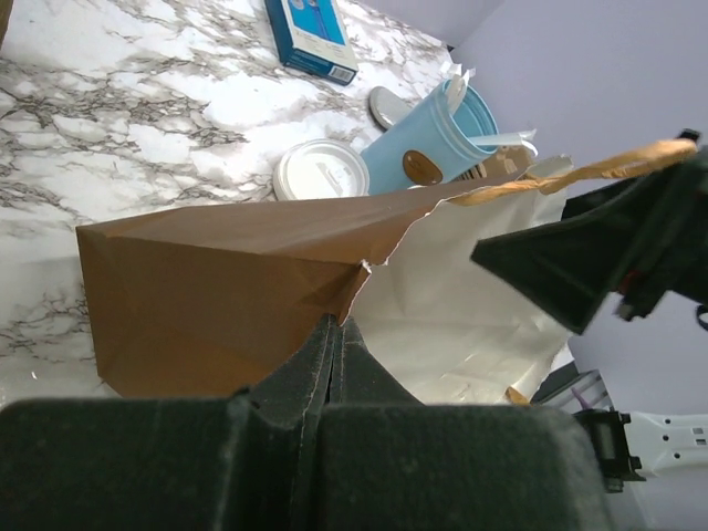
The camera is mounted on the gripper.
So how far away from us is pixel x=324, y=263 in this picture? approximately 159 millimetres
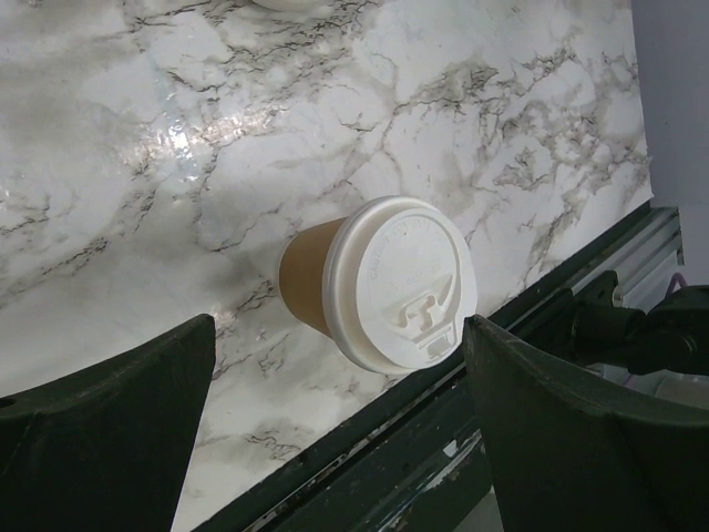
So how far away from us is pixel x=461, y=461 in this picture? approximately 385 millimetres
